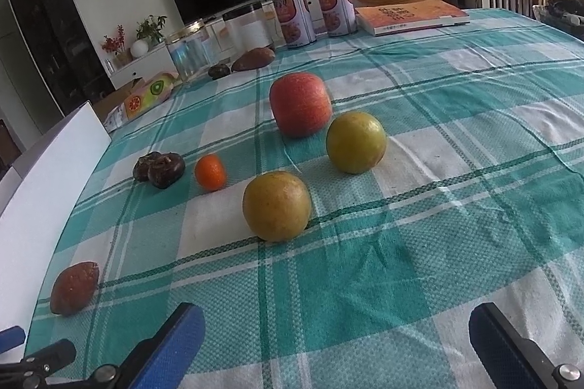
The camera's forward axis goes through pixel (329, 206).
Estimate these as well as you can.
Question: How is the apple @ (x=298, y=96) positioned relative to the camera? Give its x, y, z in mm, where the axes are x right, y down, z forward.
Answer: -35, -111, 274

